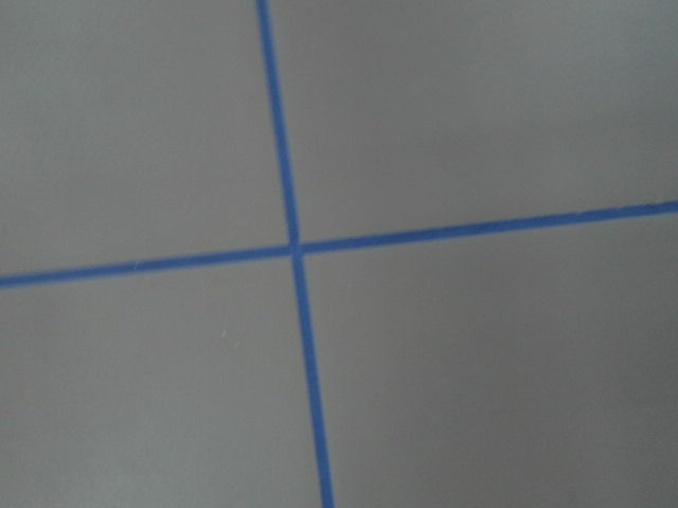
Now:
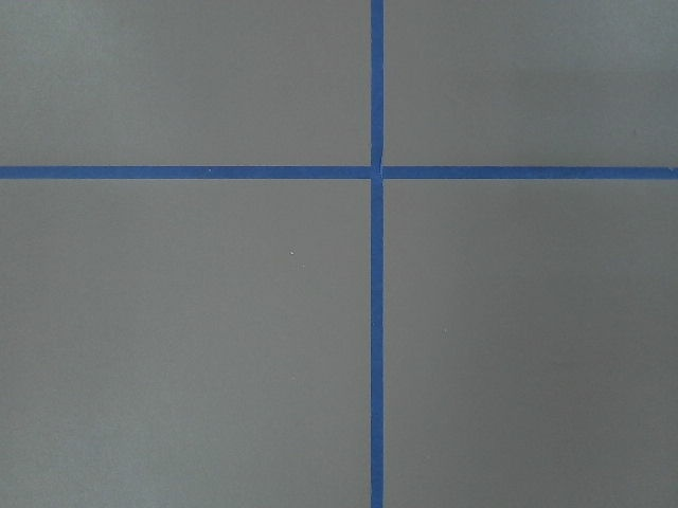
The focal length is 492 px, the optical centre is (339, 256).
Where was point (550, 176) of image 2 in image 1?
[461, 234]
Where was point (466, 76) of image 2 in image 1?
[370, 149]
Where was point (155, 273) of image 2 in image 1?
[95, 370]
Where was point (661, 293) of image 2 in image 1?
[583, 334]
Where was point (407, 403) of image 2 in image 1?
[351, 468]
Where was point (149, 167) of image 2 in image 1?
[79, 270]
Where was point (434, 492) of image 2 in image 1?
out of view
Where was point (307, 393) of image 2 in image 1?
[253, 469]
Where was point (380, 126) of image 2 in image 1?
[294, 205]
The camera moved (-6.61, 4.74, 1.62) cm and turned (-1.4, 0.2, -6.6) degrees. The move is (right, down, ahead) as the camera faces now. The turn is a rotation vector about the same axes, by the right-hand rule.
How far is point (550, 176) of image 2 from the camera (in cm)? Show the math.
In image 1: (461, 234)
Lens distortion: small
Corrected for the turn = (461, 234) rotated by (1.4, -0.2, 6.6) degrees = (462, 236)
Disparity in x = 462 - 550 = -88 px
Pixels from centre = 462 - 339 = 123 px
Depth = (focal length * move right - pixels from centre * move ahead) / disparity = (492 * (-6.61) - 123 * 1.62) / (-88) = (-3252.12 - 199.26) / (-88) = -3451.38 / (-88) = 39.2 cm
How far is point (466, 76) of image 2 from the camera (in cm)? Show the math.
In image 1: (370, 149)
Lens distortion: small
Corrected for the turn = (370, 149) rotated by (1.4, -0.2, 6.6) degrees = (381, 141)
Disparity in x = 381 - 466 = -85 px
Pixels from centre = 381 - 339 = 42 px
Depth = (focal length * move right - pixels from centre * move ahead) / disparity = (492 * (-6.61) - 42 * 1.62) / (-85) = (-3252.12 - 68.04) / (-85) = -3320.16 / (-85) = 39.1 cm
